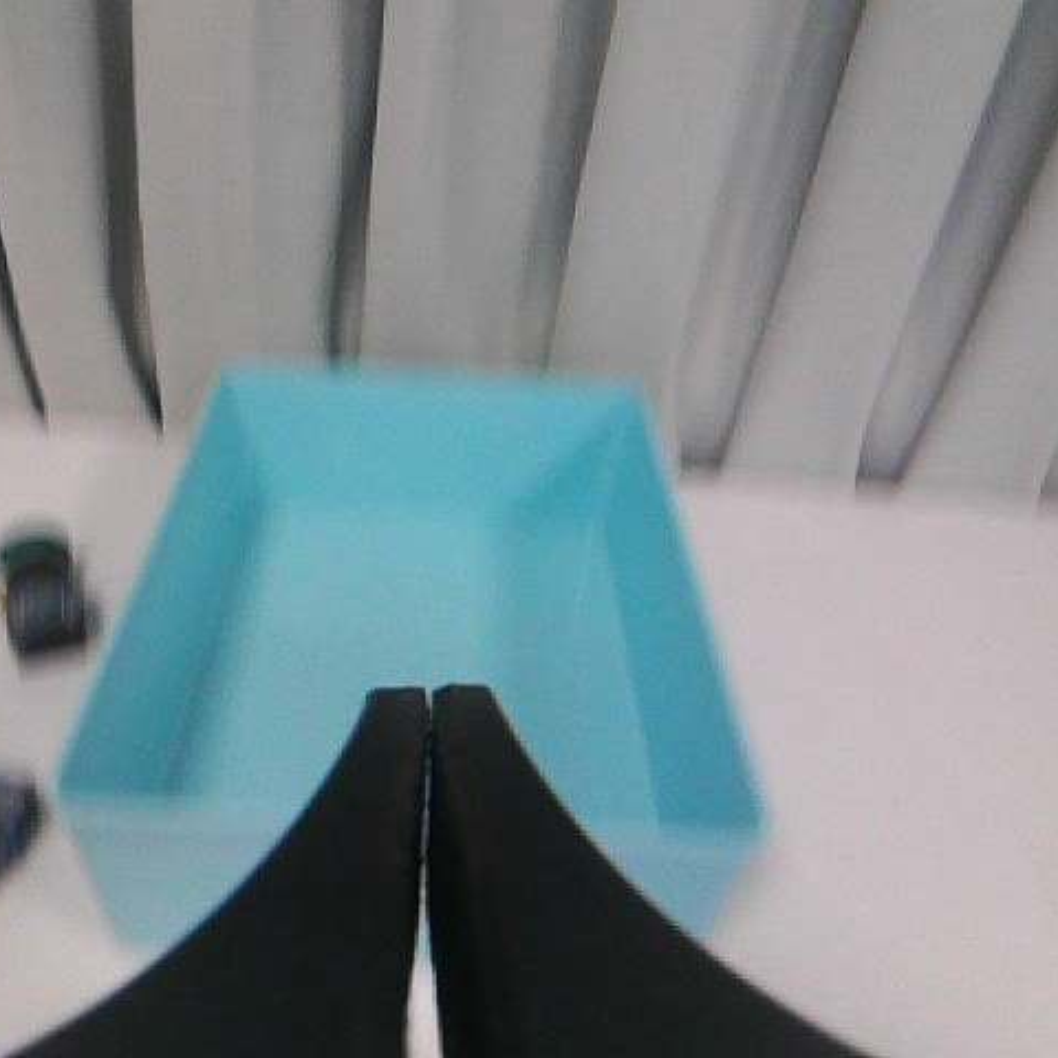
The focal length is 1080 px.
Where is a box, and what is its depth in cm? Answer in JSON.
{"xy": [371, 530], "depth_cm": 63.9}
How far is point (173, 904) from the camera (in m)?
0.39
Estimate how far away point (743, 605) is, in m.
0.61
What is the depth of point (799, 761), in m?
0.53
